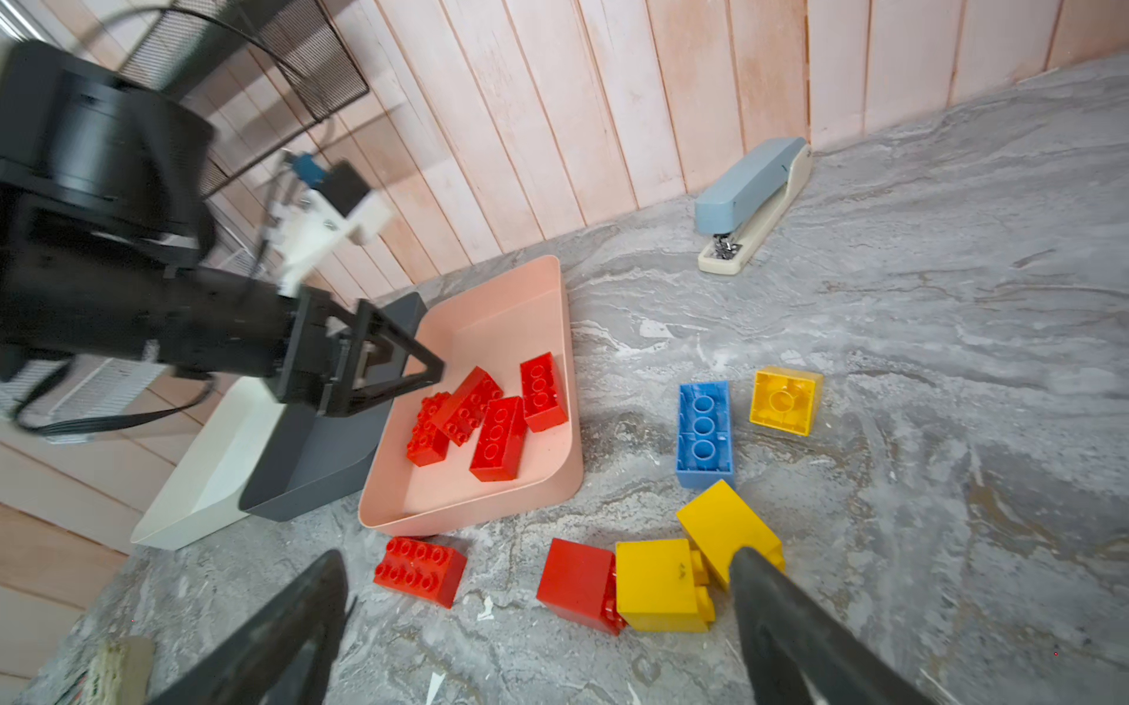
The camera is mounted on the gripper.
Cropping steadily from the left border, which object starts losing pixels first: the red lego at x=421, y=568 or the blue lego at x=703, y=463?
the red lego
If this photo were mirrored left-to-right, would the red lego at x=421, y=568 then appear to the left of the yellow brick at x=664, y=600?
no
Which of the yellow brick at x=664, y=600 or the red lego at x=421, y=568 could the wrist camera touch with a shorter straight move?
the yellow brick
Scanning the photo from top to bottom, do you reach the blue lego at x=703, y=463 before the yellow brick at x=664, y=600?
yes
